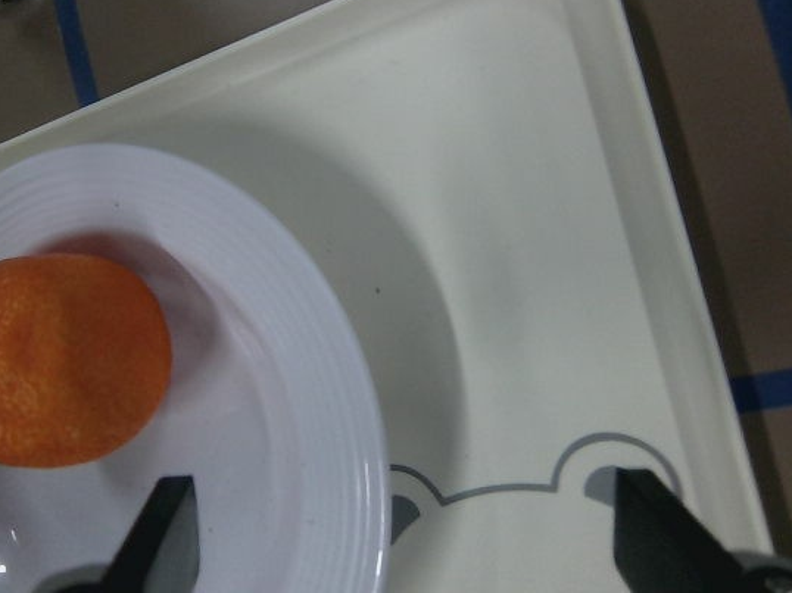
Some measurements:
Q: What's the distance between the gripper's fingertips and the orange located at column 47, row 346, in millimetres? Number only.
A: 111
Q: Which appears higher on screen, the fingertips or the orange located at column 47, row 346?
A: the orange located at column 47, row 346
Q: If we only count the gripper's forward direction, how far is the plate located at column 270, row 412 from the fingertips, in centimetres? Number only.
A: 7.7
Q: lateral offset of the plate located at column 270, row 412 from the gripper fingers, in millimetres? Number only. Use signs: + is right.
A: -40
